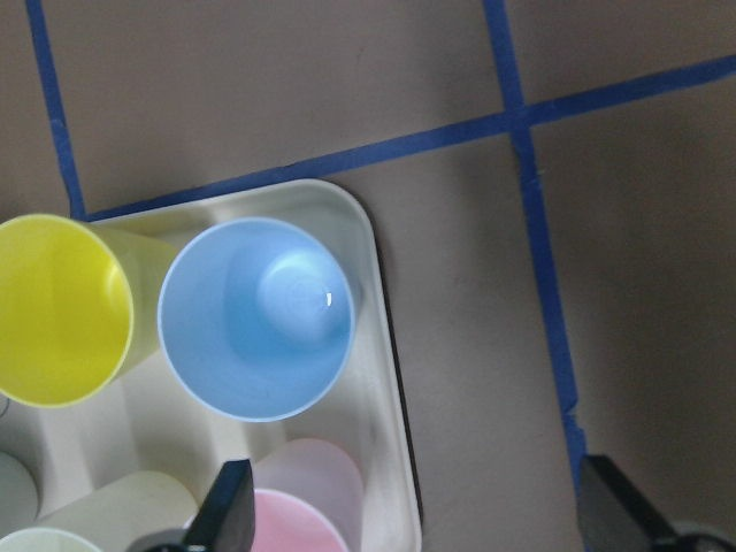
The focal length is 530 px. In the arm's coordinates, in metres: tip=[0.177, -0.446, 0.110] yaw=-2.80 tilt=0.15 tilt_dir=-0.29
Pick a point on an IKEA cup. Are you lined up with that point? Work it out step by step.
IKEA cup: at (81, 282)
Going straight down, the gripper lands at: (424, 381)
Gap right in the picture ≈ -0.171 m
Gap up in the picture ≈ 0.056 m
Picture right, in the arm's axes = (cos(yaw), sin(yaw)) = (cos(-2.80), sin(-2.80)) = (-0.942, -0.335)
Picture up, in the arm's axes = (-sin(yaw), cos(yaw)) = (0.335, -0.942)
Move = gap right * picture right + gap up * picture up = -0.171 * (-0.942, -0.335) + 0.056 * (0.335, -0.942) = (0.180, 0.005) m
New position = tip + move = (0.177, -0.446) + (0.180, 0.005) = (0.357, -0.441) m
Length of the move = sqrt(0.180^2 + 0.005^2) = 0.180 m
Lined up (within 0.02 m)? 0.180 >= 0.02, so no
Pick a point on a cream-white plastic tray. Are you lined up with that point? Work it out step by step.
Cream-white plastic tray: at (144, 424)
Going straight down, the gripper lands at: (424, 381)
Gap right in the picture ≈ -0.155 m
Gap up in the picture ≈ -0.025 m
Picture right, in the arm's axes = (cos(yaw), sin(yaw)) = (cos(-2.80), sin(-2.80)) = (-0.942, -0.335)
Picture up, in the arm's axes = (-sin(yaw), cos(yaw)) = (0.335, -0.942)
Move = gap right * picture right + gap up * picture up = -0.155 * (-0.942, -0.335) + (-0.025) * (0.335, -0.942) = (0.138, 0.075) m
New position = tip + move = (0.177, -0.446) + (0.138, 0.075) = (0.315, -0.371) m
Length of the move = sqrt(0.138^2 + 0.075^2) = 0.157 m
Lined up (within 0.02 m)? 0.157 >= 0.02, so no
